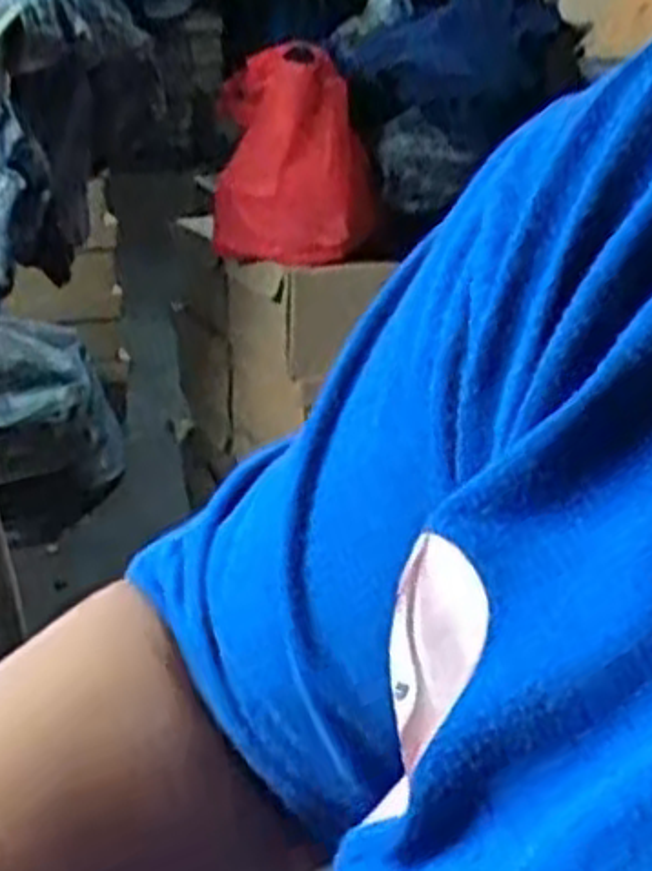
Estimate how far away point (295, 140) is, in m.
1.081
